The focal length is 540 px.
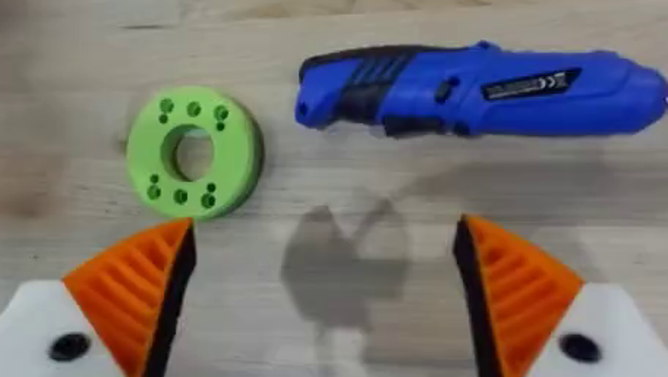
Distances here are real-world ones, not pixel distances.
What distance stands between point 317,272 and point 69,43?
247mm

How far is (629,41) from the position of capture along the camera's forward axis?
32.9 centimetres

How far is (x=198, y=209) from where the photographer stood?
343 millimetres

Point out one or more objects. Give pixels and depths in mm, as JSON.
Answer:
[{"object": "green disc", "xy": [195, 150], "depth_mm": 364}, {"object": "screwdriver", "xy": [488, 93], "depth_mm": 269}]

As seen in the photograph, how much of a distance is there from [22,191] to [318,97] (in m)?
0.241

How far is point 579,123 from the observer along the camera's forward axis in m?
0.261

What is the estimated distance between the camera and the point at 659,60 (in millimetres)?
326

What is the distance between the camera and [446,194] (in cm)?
34.0

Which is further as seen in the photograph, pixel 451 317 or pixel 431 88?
pixel 451 317

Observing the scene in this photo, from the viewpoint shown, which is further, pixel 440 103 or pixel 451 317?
pixel 451 317

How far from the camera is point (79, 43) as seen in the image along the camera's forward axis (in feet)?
1.267

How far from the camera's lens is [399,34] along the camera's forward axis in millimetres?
350

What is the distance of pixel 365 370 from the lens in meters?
0.342

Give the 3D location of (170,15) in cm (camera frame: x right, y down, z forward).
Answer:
(-11.5, -12.2, 37.6)

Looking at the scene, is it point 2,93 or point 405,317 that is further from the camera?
point 2,93

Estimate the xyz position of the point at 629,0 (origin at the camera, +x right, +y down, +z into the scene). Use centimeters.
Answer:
(17.6, -11.2, 33.1)

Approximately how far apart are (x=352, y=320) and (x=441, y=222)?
85mm
